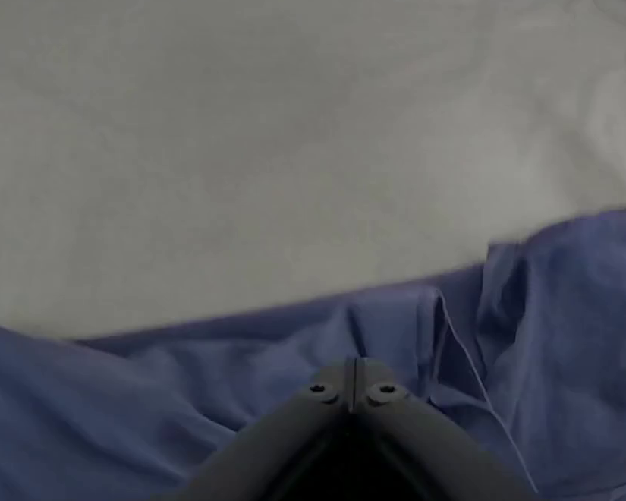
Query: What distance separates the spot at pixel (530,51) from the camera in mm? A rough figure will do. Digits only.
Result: 431
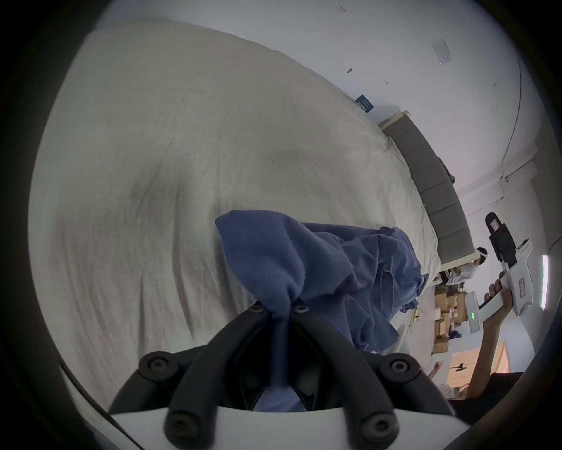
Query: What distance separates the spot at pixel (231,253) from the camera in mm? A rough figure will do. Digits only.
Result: 106
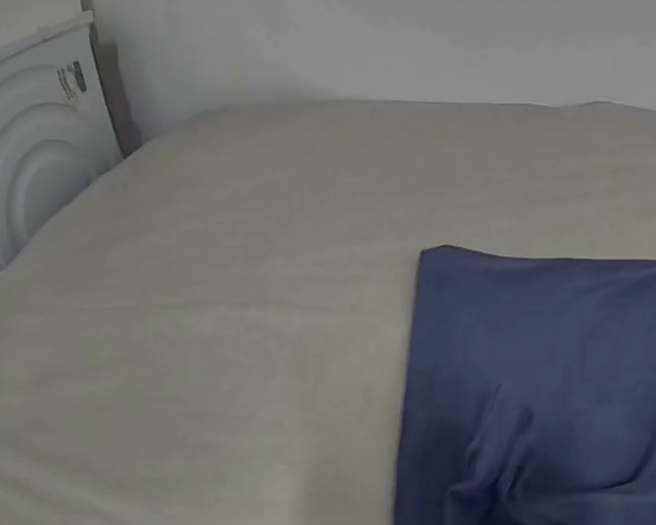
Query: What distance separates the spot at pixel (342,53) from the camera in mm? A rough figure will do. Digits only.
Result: 932
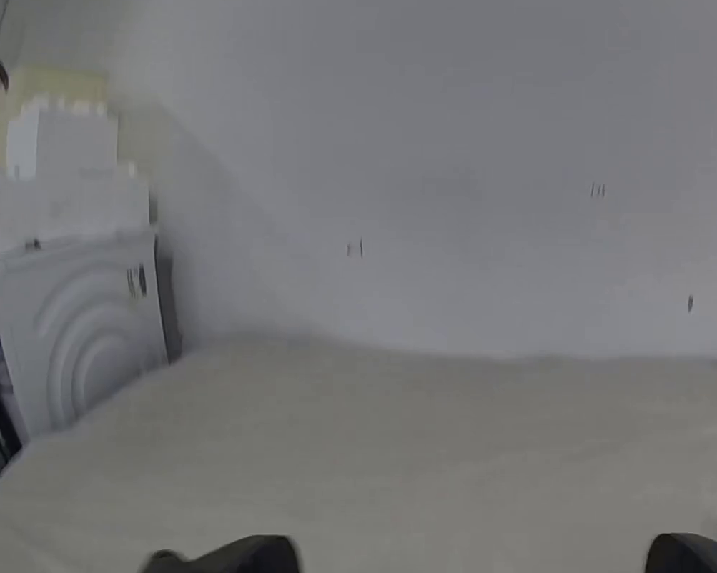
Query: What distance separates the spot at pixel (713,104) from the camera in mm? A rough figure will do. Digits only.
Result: 786
